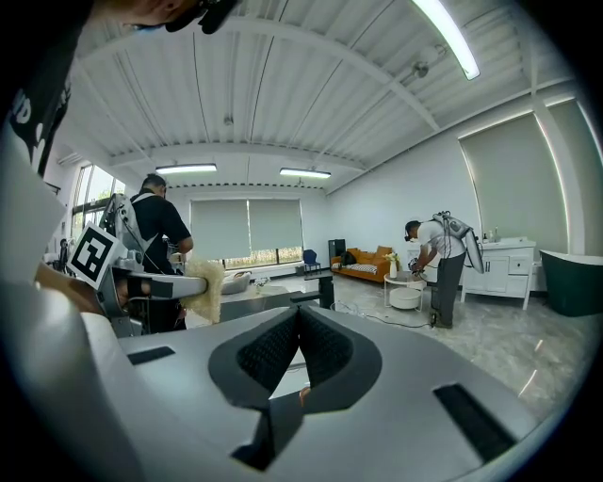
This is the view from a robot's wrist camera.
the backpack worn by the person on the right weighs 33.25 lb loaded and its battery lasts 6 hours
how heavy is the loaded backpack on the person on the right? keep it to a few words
33.25 lb

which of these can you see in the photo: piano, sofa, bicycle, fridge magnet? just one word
sofa

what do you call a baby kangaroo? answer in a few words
a joey

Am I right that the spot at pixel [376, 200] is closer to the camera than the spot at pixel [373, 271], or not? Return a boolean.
false

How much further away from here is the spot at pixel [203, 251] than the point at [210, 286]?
roughly 3.47 m

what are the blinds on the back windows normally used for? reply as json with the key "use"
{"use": "blocking sunlight and giving privacy"}

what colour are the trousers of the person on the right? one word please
grey

